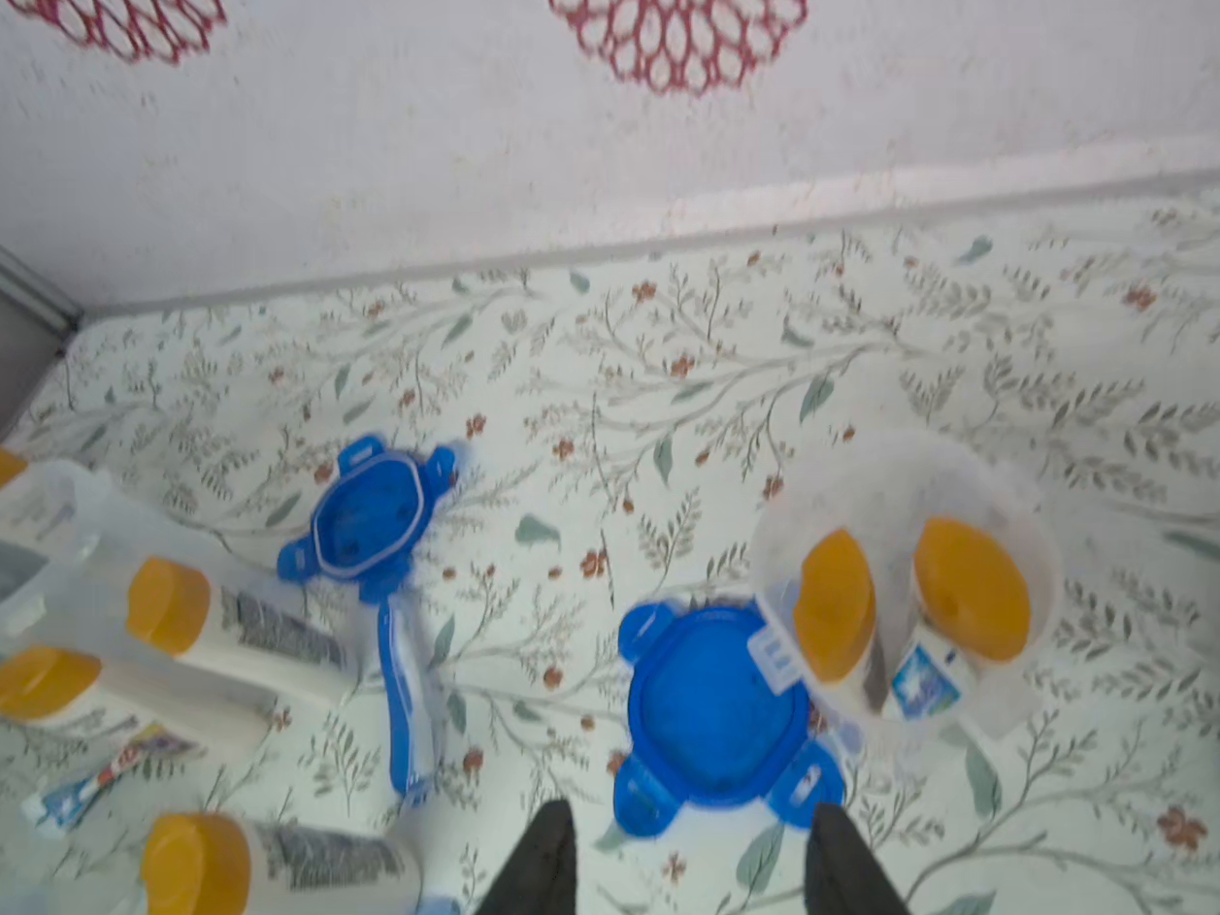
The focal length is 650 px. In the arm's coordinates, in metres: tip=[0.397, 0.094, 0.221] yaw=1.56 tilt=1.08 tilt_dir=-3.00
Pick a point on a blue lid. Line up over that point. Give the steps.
Blue lid: pixel (727, 748)
Spot straight below the gripper: (835, 908)
Offset right in the image ≈ -0.043 m
Offset up in the image ≈ 0.059 m
Image right, in the arm's axes = (cos(yaw), sin(yaw)) = (cos(1.56), sin(1.56)) = (0.011, 1.000)
Image up, in the arm's axes = (-sin(yaw), cos(yaw)) = (-1.000, 0.011)
Move = offset right * image right + offset up * image up = -0.043 * (0.011, 1.000) + 0.059 * (-1.000, 0.011) = (-0.059, -0.042) m
Goal = tip + move = (0.397, 0.094) + (-0.059, -0.042) = (0.338, 0.052) m
Distance to move = sqrt((-0.059)^2 + (-0.042)^2) = 0.072 m
Lined up before moving (within 0.02 m)? 0.072 >= 0.02, so no
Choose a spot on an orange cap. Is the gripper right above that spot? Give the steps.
Orange cap: pixel (196, 858)
Spot straight below the gripper: (835, 908)
Offset right in the image ≈ -0.196 m
Offset up in the image ≈ 0.008 m
Image right, in the arm's axes = (cos(yaw), sin(yaw)) = (cos(1.56), sin(1.56)) = (0.011, 1.000)
Image up, in the arm's axes = (-sin(yaw), cos(yaw)) = (-1.000, 0.011)
Move = offset right * image right + offset up * image up = -0.196 * (0.011, 1.000) + 0.008 * (-1.000, 0.011) = (-0.010, -0.196) m
Goal = tip + move = (0.397, 0.094) + (-0.010, -0.196) = (0.387, -0.102) m
Distance to move = sqrt((-0.010)^2 + (-0.196)^2) = 0.196 m
Lined up (within 0.02 m)? 0.196 >= 0.02, so no
